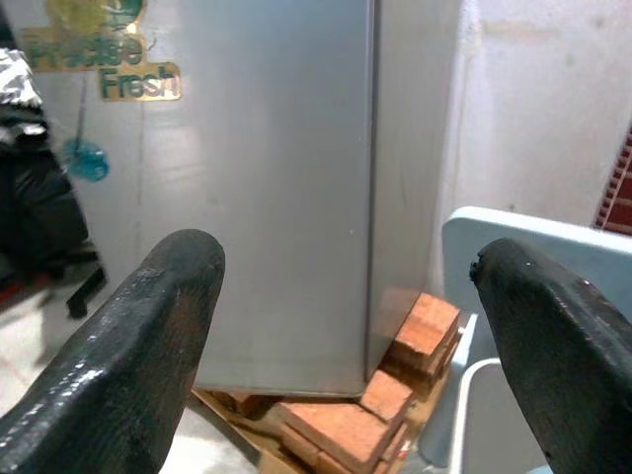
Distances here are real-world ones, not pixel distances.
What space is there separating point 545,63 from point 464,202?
299 millimetres

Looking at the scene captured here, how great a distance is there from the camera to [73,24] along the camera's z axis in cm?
44.8

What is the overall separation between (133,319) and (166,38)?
44.2 cm

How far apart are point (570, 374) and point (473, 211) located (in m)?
0.473

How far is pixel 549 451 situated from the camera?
0.242 ft

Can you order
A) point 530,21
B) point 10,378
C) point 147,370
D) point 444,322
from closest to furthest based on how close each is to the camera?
point 147,370, point 530,21, point 444,322, point 10,378

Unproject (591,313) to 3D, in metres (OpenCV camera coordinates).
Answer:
(0.047, 0.014, 0.066)

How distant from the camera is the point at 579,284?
7.3 cm

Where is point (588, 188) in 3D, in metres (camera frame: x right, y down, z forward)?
(0.501, -0.082, 0.719)

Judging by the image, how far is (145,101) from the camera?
0.470 meters

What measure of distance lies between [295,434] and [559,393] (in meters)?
0.777

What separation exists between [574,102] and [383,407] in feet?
2.106

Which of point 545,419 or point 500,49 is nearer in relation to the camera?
point 545,419

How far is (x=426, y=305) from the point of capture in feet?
2.935

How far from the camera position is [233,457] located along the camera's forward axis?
86.3cm

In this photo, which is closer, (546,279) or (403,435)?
(546,279)

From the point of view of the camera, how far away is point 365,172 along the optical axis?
445 millimetres

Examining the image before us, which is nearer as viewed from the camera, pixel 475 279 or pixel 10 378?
pixel 475 279

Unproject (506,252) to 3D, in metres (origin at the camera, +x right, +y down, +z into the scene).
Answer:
(0.044, 0.005, 0.090)

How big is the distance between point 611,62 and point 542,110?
114 mm

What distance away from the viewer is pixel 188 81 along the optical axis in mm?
440

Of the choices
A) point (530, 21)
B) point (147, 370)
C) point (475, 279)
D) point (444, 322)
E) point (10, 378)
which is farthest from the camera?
point (10, 378)

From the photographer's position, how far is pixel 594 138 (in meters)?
0.682
